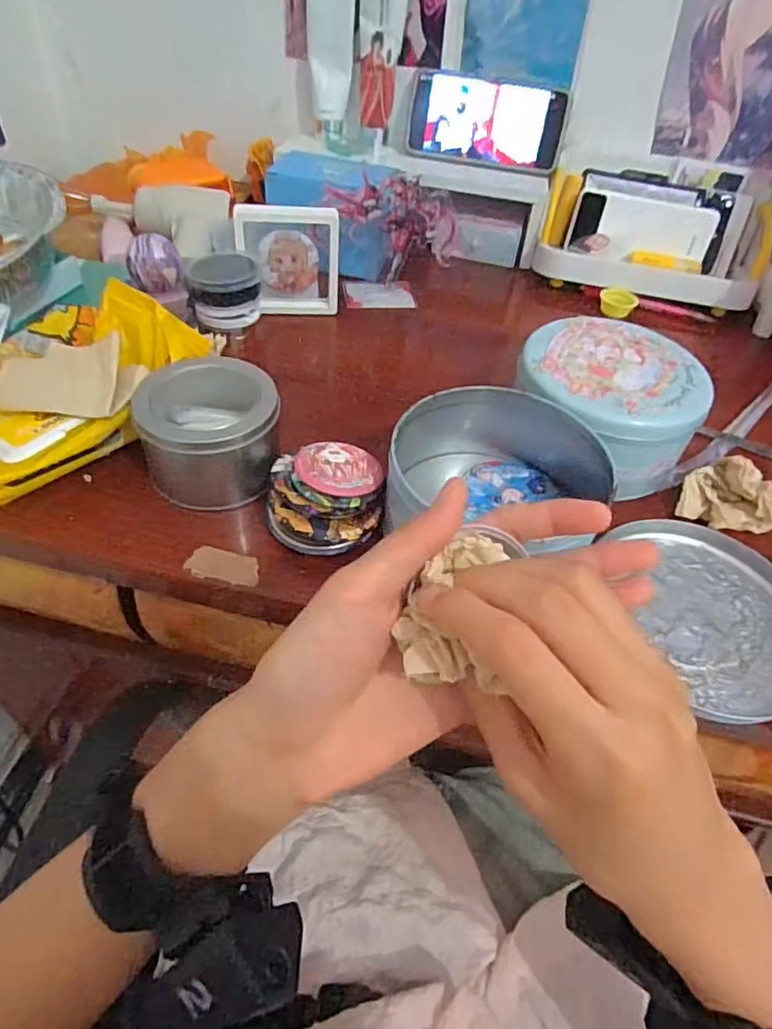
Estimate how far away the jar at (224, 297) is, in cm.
50.1
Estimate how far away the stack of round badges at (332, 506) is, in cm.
36.5
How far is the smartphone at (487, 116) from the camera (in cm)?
63.0
